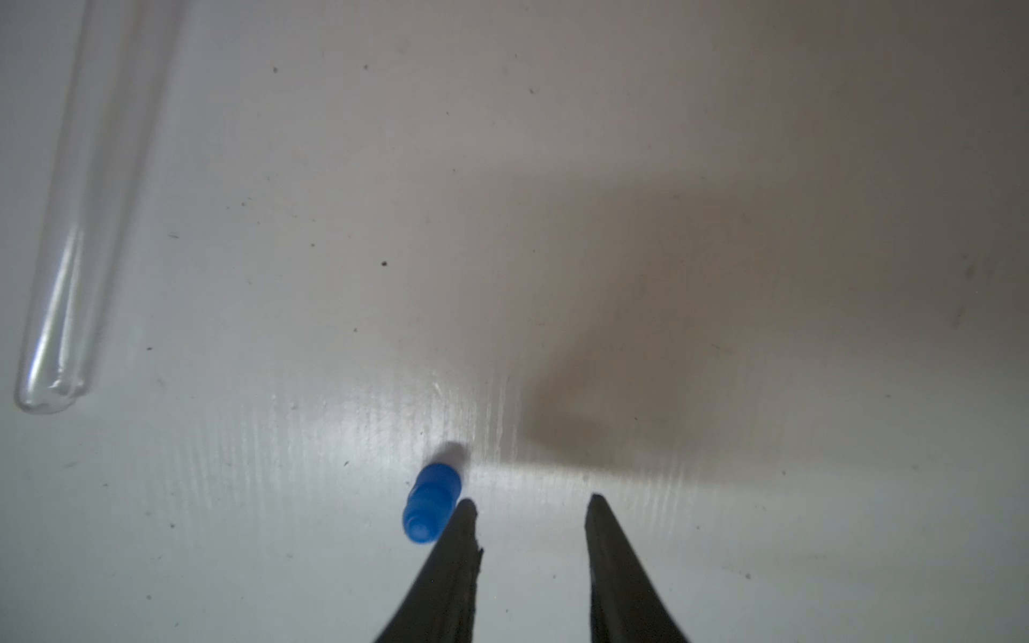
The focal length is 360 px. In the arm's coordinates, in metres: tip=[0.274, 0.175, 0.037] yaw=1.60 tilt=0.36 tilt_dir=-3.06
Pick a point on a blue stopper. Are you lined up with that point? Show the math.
Blue stopper: pixel (434, 496)
Where the gripper would land: (527, 456)
Offset right in the image ≈ -0.028 m
Offset up in the image ≈ -0.002 m
Image right, in the arm's axes = (cos(yaw), sin(yaw)) = (cos(1.60), sin(1.60)) = (-0.029, 1.000)
Image up, in the arm's axes = (-sin(yaw), cos(yaw)) = (-1.000, -0.029)
Move = offset right × image right + offset up × image up = -0.028 × (-0.029, 1.000) + (-0.002) × (-1.000, -0.029) = (0.003, -0.028) m
New position = tip + move = (0.274, 0.175) + (0.003, -0.028) = (0.277, 0.147) m
Length of the move = √(0.003² + (-0.028)²) = 0.028 m
Lined up (within 0.02 m)? 0.028 ≥ 0.02, so no
